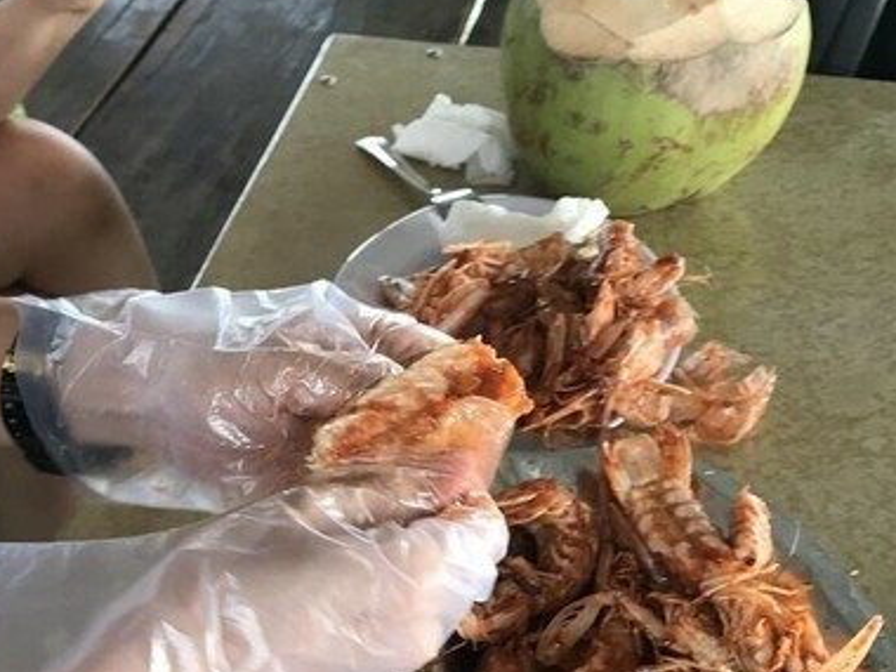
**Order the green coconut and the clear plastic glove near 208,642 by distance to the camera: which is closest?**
The clear plastic glove

